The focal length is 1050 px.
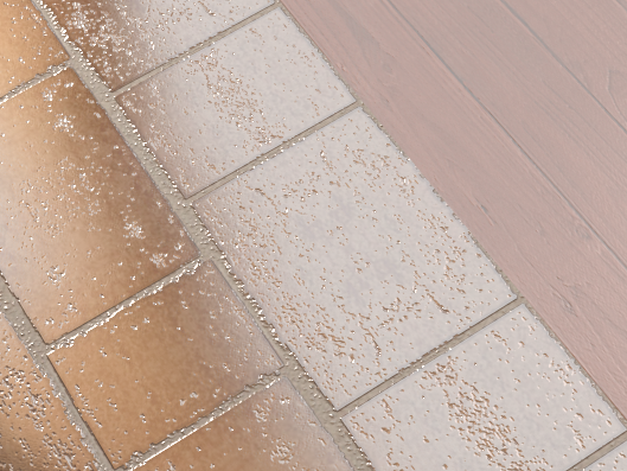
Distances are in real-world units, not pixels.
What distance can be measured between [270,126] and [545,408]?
0.76m

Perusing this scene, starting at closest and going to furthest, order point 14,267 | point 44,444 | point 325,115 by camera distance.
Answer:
point 44,444
point 14,267
point 325,115

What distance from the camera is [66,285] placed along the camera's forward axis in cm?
197

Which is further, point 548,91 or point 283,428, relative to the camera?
point 548,91

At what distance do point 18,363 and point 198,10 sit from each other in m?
0.86

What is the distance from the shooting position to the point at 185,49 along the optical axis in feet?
7.28

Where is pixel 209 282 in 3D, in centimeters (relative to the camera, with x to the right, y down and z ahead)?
(-20, 9, 198)

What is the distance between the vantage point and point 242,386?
189 centimetres

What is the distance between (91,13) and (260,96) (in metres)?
0.42

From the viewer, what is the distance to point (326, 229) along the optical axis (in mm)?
2033

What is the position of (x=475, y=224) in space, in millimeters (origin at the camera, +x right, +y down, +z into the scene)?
(307, -19, 2043)

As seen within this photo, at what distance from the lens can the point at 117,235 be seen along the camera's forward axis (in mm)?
2020

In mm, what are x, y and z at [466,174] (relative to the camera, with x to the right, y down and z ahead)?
(295, -116, 2091)

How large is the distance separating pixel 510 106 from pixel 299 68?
431 millimetres

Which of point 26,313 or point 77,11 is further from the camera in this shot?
point 77,11

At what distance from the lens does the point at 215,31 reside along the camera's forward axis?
2.24 meters

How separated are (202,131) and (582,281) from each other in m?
0.79

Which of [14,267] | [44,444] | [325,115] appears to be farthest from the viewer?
[325,115]

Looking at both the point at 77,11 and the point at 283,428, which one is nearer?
the point at 283,428

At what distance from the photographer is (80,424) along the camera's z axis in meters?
1.85

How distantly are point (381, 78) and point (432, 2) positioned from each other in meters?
0.22

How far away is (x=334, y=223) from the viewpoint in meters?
2.04

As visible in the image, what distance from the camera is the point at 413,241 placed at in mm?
2024
